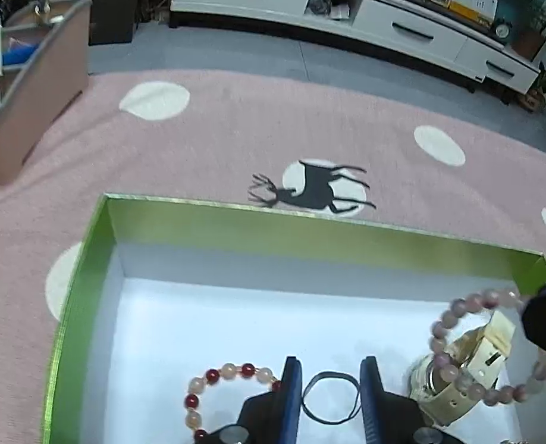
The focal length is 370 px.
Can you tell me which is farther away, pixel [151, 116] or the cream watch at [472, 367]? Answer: Pixel [151, 116], it's more distant.
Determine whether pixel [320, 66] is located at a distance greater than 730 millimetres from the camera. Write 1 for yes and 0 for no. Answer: 1
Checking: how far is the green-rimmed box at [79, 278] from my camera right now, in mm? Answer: Depth: 135 millimetres.
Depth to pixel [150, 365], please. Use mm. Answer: Somewhere near 181 millimetres.
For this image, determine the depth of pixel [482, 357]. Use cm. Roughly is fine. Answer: About 16 centimetres from the camera.
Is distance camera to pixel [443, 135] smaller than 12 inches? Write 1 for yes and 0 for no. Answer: 0
